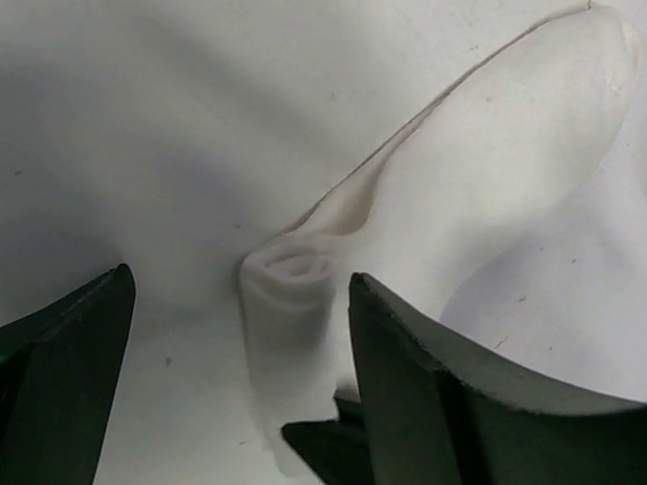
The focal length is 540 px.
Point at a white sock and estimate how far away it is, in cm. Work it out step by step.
Pixel: (520, 133)
Edges: (252, 383), (618, 15)
Size in the image = sqrt((618 - 252)^2 + (383 - 15)^2) = 519 px
Real size: about 21.0 cm
Distance = focal length * real size / size in the image = 540 * 21.0 / 519 = 21.8 cm
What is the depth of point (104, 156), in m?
0.13
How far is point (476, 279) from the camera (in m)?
0.25
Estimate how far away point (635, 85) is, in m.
0.25
